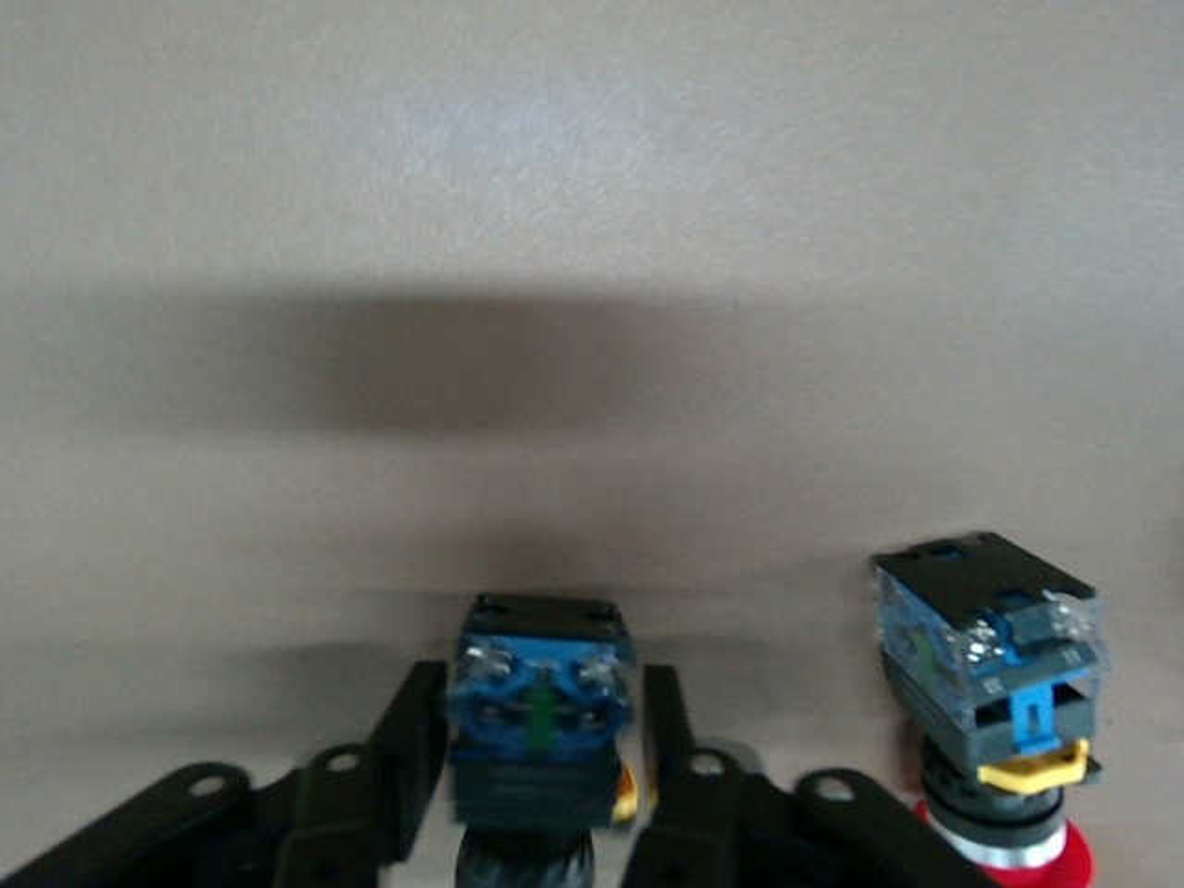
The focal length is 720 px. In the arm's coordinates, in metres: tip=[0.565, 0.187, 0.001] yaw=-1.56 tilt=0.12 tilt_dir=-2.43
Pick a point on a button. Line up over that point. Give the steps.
Button: at (541, 711)
Spot straight below the gripper: (549, 707)
Gap right in the picture ≈ -0.002 m
Gap up in the picture ≈ 0.014 m
Picture right, in the arm's axes = (cos(yaw), sin(yaw)) = (cos(-1.56), sin(-1.56)) = (0.011, -1.000)
Picture up, in the arm's axes = (-sin(yaw), cos(yaw)) = (1.000, 0.011)
Move = gap right * picture right + gap up * picture up = -0.002 * (0.011, -1.000) + 0.014 * (1.000, 0.011) = (0.014, 0.002) m
New position = tip + move = (0.565, 0.187) + (0.014, 0.002) = (0.579, 0.189) m
Length of the move = sqrt(0.014^2 + 0.002^2) = 0.014 m
Lined up already (within 0.02 m)? 0.014 < 0.02, so yes
